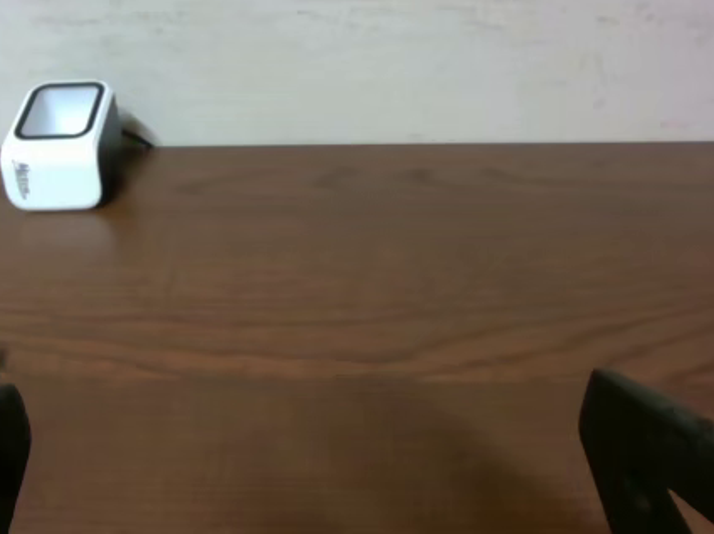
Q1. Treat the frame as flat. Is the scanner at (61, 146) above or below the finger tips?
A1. Above.

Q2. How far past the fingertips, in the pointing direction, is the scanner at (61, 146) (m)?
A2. About 0.385 m.

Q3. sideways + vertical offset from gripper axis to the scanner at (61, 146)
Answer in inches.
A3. Left 8.0 in and down 2.3 in.

